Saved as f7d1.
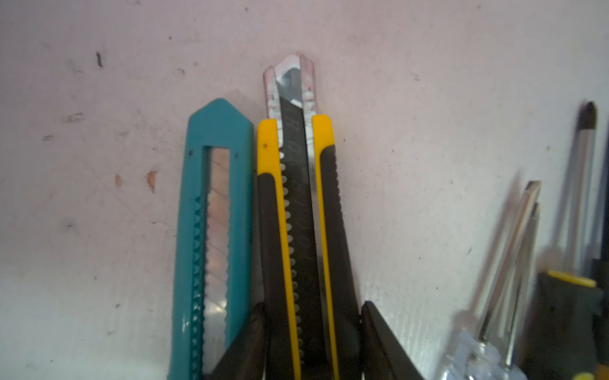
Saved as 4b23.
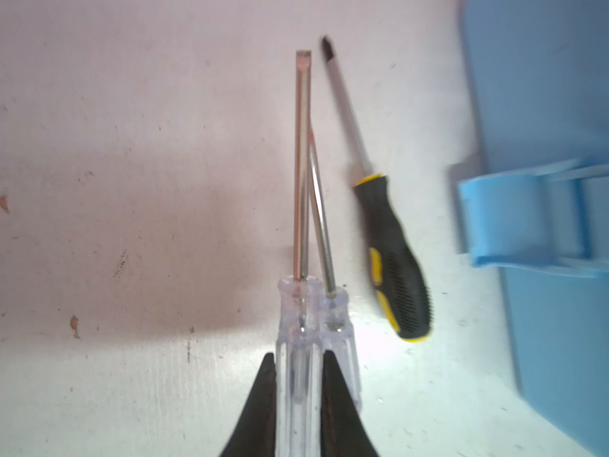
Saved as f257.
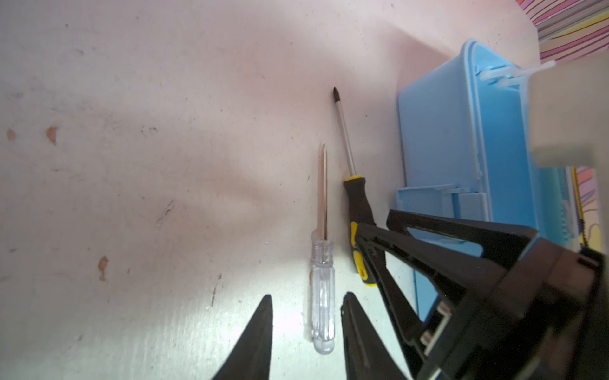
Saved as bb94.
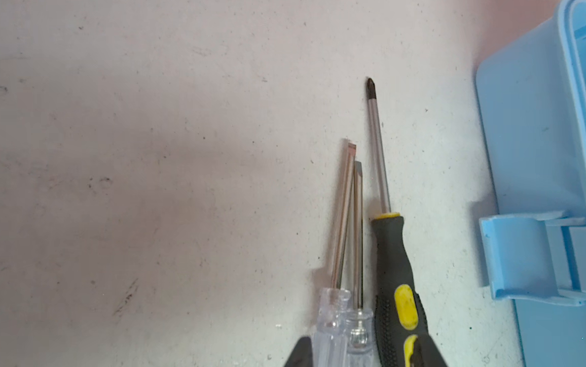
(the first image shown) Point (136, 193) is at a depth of 0.093 meters.
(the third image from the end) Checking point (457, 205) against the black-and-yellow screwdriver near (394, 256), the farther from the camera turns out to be point (457, 205).
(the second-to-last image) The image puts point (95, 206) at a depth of 0.107 meters.
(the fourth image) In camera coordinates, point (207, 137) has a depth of 0.167 meters.
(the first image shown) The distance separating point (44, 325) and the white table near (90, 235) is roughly 0.038 meters.
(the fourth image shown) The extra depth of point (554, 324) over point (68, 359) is 0.030 meters.
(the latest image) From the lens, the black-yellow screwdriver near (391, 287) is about 0.167 meters away.
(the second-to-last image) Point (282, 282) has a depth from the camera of 0.152 meters.
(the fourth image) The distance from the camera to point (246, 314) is 0.164 meters.
